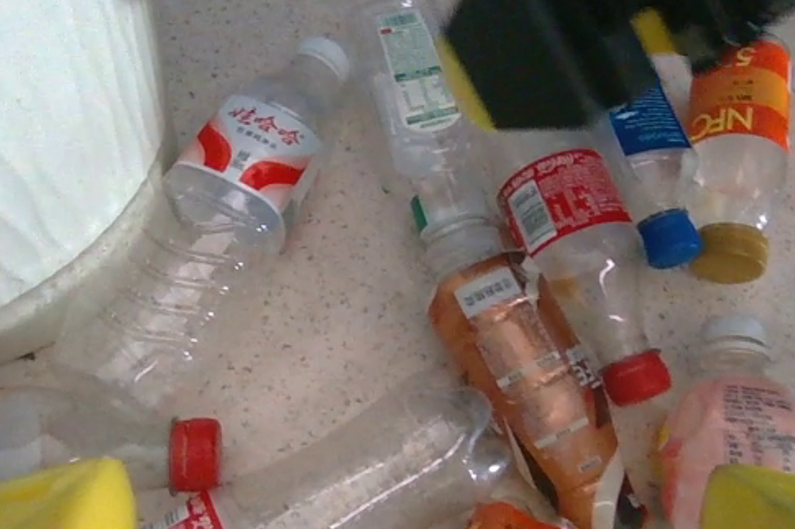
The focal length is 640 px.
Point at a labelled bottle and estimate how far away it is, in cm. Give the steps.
Pixel: (137, 335)
Endpoints: (163, 187), (268, 261)
Apparent size = √((268 - 163)² + (261 - 187)²) = 128 px
Actual size ≈ 6.0 cm
Distance = focal length · actual size / apparent size = 640 · 6.0 / 128 = 30.0 cm
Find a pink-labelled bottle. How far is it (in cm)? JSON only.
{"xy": [739, 418], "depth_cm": 27.6}
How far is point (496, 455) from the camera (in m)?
0.271
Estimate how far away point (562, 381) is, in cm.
27.9
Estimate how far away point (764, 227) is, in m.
0.363
